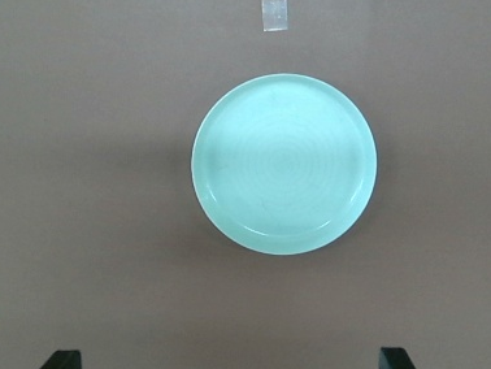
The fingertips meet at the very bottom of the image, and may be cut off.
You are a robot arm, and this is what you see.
Operator: how much further does the gripper need to advance to be level with the green plate at pixel x=285, y=165
Report lengths in cm.
Robot: About 35.7 cm.
Operator: pointing at the green plate at pixel x=285, y=165: required horizontal and vertical move
Report lengths in cm.
Robot: 3.3 cm to the right, 3.5 cm up.
